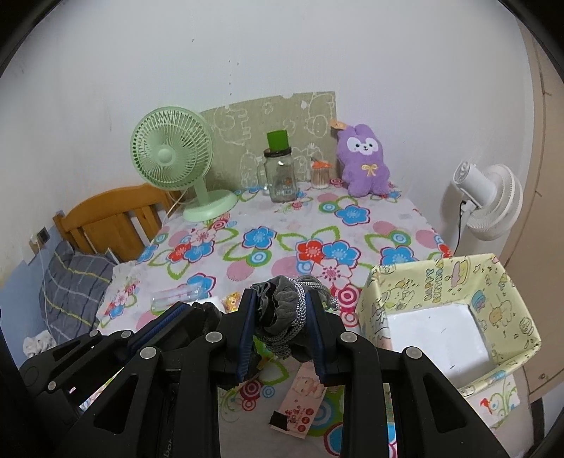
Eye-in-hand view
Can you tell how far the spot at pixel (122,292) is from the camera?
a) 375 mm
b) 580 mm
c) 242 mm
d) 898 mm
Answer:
a
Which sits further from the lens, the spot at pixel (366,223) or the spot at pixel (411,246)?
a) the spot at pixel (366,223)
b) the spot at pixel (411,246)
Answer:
a
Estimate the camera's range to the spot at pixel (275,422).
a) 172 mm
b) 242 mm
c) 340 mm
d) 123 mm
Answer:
a
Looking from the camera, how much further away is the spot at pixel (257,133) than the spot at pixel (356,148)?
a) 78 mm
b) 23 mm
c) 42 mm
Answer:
a
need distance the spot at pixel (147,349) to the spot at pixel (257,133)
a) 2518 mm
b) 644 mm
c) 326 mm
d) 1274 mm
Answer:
b
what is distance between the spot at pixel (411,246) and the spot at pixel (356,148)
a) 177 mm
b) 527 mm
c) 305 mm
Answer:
c
